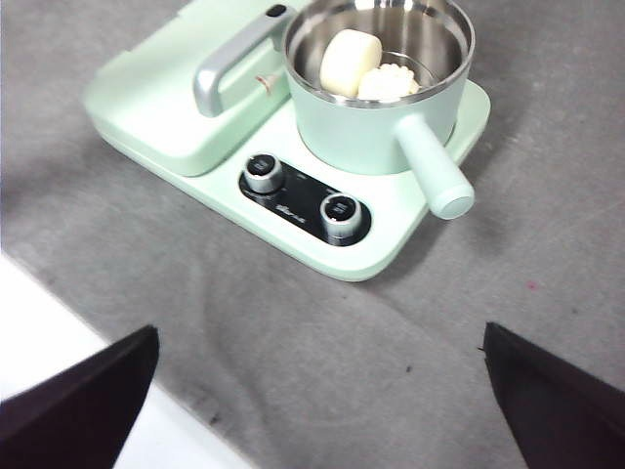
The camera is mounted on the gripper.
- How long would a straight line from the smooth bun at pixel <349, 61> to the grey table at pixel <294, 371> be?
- 27.0 cm
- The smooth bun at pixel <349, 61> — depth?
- 38.5 cm
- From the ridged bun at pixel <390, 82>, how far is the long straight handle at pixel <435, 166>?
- 10.4 cm
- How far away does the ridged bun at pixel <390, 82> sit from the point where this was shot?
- 37.7 cm
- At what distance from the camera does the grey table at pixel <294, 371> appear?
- 36.4 cm
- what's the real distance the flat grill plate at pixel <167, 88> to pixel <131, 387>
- 38.6 cm
